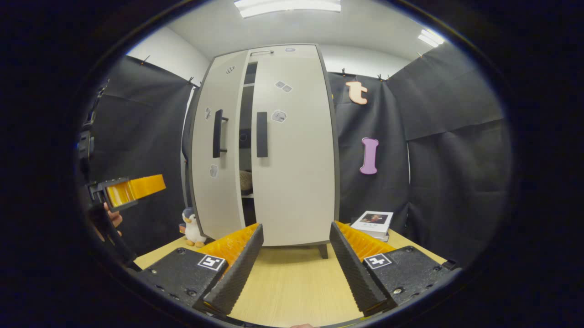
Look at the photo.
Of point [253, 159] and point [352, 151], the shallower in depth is point [253, 159].
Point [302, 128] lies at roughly 410 mm from the camera.
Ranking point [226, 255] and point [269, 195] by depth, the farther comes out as point [269, 195].
